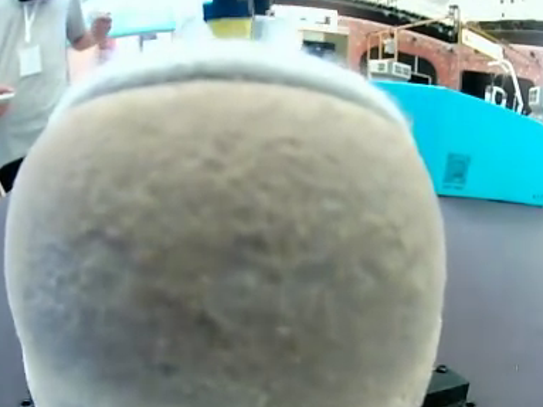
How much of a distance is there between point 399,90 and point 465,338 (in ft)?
1.285

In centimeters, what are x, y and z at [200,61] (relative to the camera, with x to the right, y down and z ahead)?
(-1.1, -2.3, 4.3)

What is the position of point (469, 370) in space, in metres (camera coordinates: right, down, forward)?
(0.110, 0.084, 0.116)

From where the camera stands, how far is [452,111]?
0.309 meters

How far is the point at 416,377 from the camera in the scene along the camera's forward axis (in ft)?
0.146

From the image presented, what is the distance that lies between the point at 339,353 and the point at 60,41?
3.781ft

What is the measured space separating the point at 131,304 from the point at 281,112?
3.3cm

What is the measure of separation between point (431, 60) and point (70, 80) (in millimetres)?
6123

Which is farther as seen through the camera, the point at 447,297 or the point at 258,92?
the point at 447,297

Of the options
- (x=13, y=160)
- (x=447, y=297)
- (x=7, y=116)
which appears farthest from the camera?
(x=13, y=160)

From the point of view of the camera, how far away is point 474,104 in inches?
11.98

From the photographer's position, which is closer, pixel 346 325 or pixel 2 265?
pixel 346 325

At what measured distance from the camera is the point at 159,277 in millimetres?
35

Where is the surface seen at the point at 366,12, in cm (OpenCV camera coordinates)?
(186.8, -375.6, 472.7)

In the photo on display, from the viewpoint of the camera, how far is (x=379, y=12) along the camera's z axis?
470.3 centimetres

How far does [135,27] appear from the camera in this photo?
1.174m

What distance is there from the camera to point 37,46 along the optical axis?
650 millimetres

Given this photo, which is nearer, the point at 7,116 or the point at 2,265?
the point at 2,265

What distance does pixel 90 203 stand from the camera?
0.114ft

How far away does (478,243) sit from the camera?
243 millimetres

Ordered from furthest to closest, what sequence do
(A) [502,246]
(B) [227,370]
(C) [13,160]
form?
(C) [13,160] > (A) [502,246] > (B) [227,370]

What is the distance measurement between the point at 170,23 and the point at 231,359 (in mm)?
1578

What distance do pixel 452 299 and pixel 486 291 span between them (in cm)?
4.0
